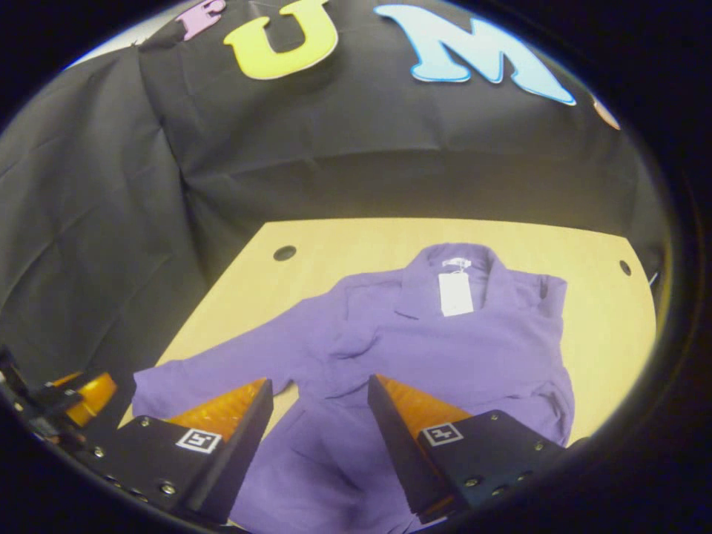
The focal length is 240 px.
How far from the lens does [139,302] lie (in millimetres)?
610

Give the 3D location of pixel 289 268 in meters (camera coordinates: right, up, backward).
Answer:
(-0.131, -0.001, -0.474)

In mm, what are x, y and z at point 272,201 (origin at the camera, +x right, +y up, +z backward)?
(-224, 214, -635)

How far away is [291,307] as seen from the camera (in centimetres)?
38.4

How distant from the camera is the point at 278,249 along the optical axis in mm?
537

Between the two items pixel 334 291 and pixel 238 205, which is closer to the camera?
pixel 334 291

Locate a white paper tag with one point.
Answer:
(454, 294)

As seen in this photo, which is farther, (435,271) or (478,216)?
(478,216)

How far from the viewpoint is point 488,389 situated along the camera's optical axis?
0.664ft

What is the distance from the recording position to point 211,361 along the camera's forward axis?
28.0 cm

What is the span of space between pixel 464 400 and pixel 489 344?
0.084 metres

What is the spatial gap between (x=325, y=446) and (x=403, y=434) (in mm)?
170

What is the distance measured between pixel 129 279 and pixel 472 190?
3.447 ft

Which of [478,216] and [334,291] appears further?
[478,216]

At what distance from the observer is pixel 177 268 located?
0.749 m

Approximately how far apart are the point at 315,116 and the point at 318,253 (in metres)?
0.344

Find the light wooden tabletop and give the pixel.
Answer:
(603, 325)

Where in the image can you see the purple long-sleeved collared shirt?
(433, 348)

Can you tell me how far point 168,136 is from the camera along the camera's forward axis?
488mm

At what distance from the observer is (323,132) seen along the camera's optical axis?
45.5 centimetres
